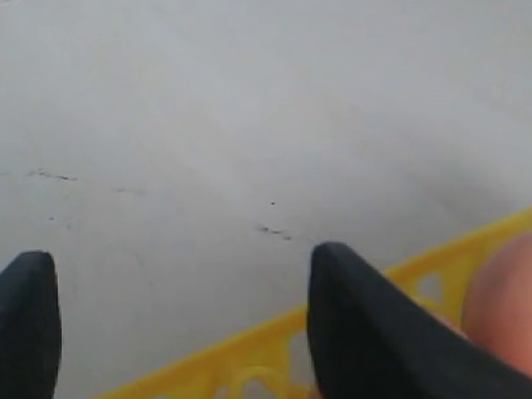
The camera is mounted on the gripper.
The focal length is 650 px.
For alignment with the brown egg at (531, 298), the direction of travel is right.
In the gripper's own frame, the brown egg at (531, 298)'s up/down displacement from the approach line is 0.016m down.
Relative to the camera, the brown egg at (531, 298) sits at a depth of 0.145m.
